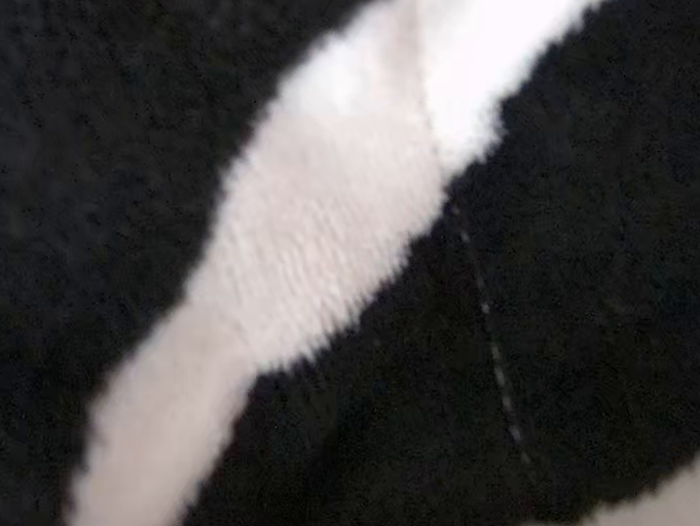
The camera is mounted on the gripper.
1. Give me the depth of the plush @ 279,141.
8.5 centimeters
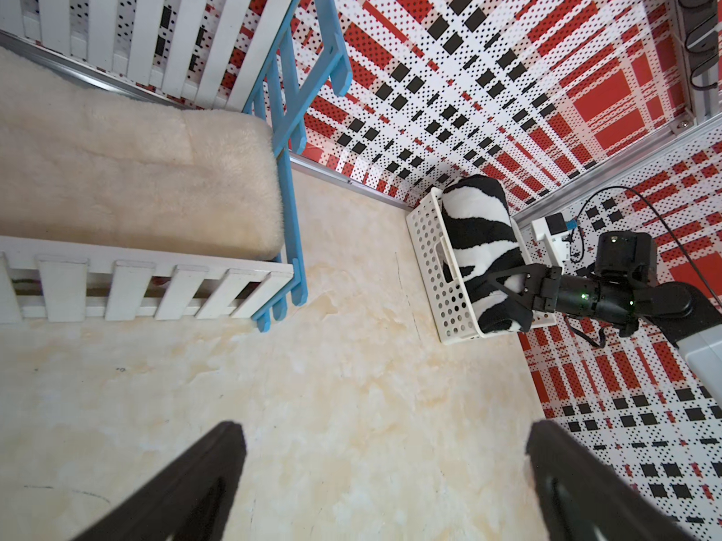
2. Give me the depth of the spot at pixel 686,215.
52.6 centimeters
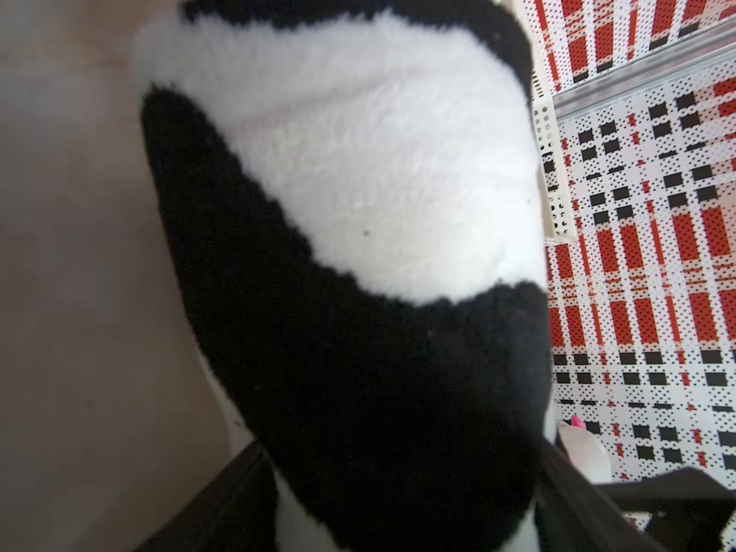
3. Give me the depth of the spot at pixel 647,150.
46.7 centimeters
